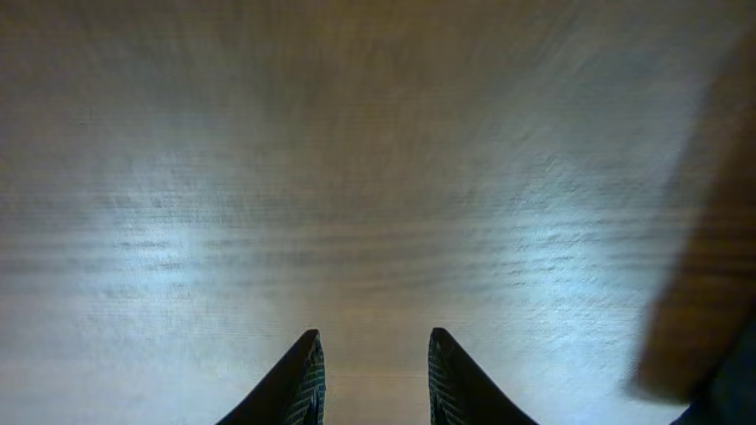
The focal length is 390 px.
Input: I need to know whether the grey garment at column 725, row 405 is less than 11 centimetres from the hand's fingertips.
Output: No
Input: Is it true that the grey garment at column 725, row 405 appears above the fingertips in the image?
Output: No
